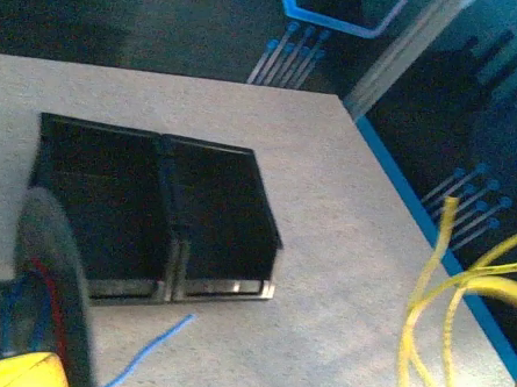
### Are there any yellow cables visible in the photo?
Yes, yellow cables are visible.

### gripper pushed 21 centimeters where it points... still short of the point at 48,338? Return a boolean.
False

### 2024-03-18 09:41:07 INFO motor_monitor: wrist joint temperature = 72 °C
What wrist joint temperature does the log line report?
72 °C

### Need the left-right offset of the black bin at 160,210 wrt the fingertips.
12.6 centimeters to the left

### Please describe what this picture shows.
Two black open bins stand side by side on a pale surface, with a blue strand near them, yellow cables at the right, and part of a dark object with a yellow tip at the lower left.

### How far laterally do the gripper fingers have to travel to be aligned with the point at 48,338?
14.1 centimeters to the left

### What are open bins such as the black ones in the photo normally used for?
They are normally used for holding and sorting items.

### How far does the TCP still need to travel forward to reach the level of the black bin at 160,210?
About 32.6 centimeters

